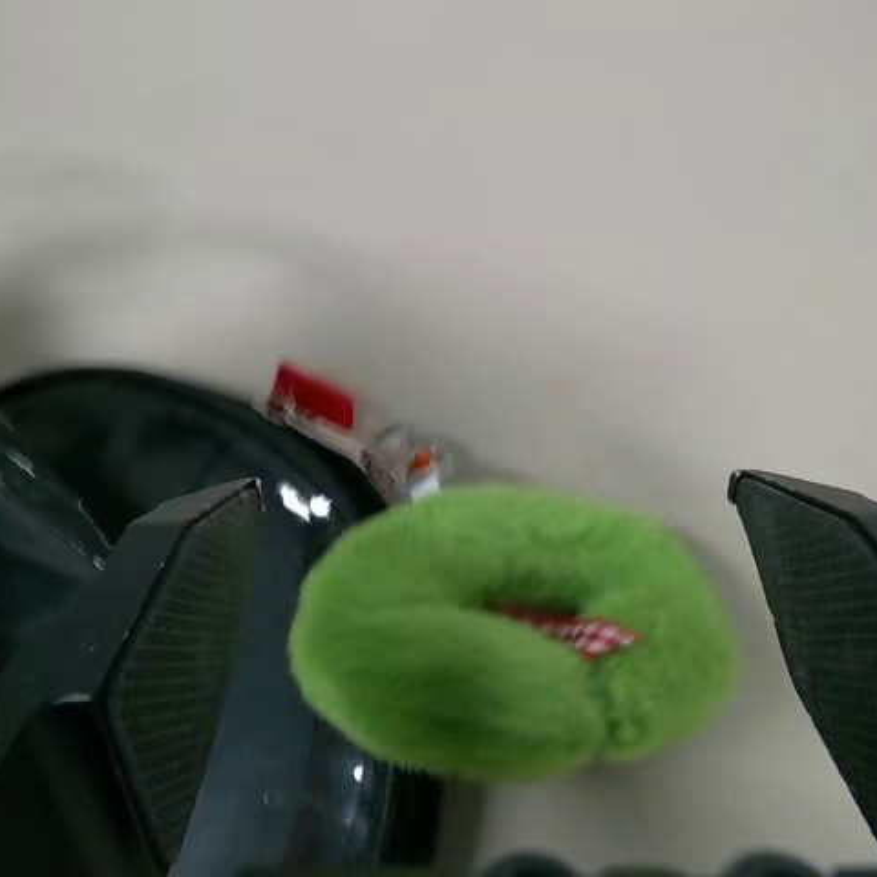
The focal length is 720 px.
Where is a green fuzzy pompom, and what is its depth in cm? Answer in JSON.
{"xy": [439, 684], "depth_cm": 12.0}
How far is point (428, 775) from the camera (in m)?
0.14
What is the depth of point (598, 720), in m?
0.12
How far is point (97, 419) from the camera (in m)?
0.17
